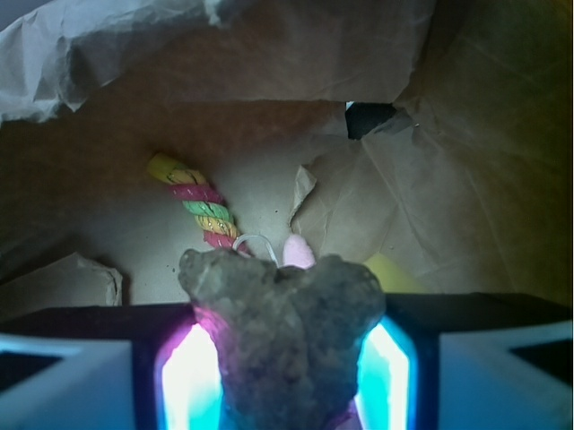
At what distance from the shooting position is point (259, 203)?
16.2cm

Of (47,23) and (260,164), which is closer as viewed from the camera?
(47,23)

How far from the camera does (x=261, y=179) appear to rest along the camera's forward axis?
163 millimetres

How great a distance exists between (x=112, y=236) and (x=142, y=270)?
0.025 m

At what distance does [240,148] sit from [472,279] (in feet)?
0.442

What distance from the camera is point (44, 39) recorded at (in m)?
0.065

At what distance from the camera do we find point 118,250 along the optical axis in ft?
0.516

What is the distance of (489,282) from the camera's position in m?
0.133

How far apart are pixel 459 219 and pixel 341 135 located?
74 mm

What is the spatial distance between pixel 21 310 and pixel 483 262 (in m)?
0.237

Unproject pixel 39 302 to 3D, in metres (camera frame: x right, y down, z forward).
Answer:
(-0.125, 0.045, 0.149)

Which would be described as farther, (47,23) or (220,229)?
(220,229)

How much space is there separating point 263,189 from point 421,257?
9.0cm

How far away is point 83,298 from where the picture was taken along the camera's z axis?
0.493ft

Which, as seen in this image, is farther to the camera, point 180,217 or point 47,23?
point 180,217

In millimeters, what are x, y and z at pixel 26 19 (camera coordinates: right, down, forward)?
(-63, -51, 65)

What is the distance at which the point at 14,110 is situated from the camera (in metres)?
0.069

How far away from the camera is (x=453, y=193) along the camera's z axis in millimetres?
136

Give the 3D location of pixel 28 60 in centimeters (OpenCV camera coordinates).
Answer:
(-6.2, -4.1, 6.8)

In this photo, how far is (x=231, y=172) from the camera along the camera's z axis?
0.163 m
